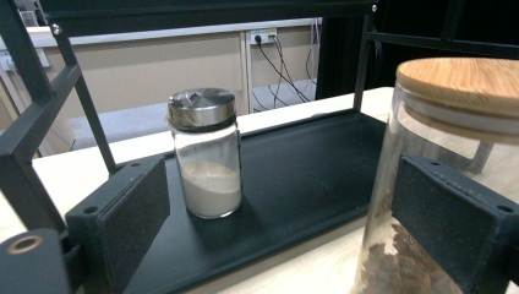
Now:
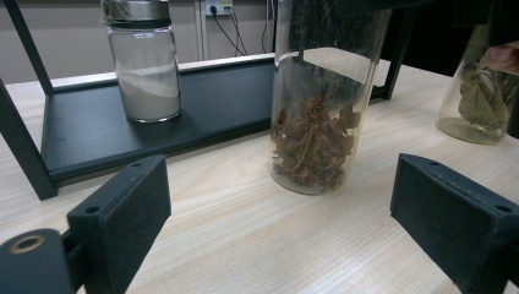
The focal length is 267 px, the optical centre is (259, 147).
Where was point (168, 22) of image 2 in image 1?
[232, 119]
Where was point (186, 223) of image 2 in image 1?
out of view
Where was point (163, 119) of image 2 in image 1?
[225, 214]
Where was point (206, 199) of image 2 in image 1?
out of view
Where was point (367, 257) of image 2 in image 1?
out of view
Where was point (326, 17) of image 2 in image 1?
moved
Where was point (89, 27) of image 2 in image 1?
[145, 64]
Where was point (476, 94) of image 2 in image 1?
out of view
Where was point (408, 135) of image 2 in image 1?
out of view
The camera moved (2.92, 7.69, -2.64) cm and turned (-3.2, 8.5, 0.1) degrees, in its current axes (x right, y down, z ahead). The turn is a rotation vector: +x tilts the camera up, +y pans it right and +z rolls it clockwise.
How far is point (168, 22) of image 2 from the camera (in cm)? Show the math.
In image 1: (232, 119)
Lens distortion: small
Without the rotation = (232, 119) rotated by (3.2, -8.5, -0.1) degrees = (191, 103)
Parallax in y = 103 - 22 = 81 px
Pixels from centre = 103 - 147 = -44 px
Depth = (focal length * move down - pixels from centre * move ahead) / parallax = (267 * 7.69 - (-44) * (-2.64)) / 81 = (2053.23 - 116.16) / 81 = 1937.07 / 81 = 23.9 cm
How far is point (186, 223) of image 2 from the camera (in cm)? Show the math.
In image 1: out of view, so can't triangulate
Estimated depth: about 16.8 cm
